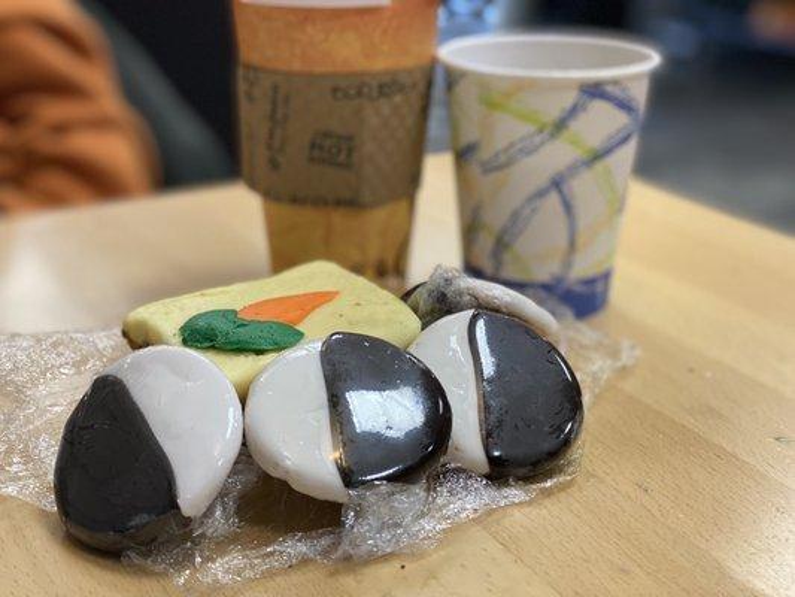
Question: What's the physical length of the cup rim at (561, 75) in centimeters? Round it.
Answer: roughly 9 cm

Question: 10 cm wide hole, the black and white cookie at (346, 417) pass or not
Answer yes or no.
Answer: yes

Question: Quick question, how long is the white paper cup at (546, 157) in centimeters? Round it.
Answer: roughly 10 cm

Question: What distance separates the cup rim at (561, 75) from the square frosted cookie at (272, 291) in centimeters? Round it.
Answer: roughly 13 cm

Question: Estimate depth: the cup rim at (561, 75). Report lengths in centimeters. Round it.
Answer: roughly 57 cm

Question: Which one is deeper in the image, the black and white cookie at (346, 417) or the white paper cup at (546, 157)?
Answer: the white paper cup

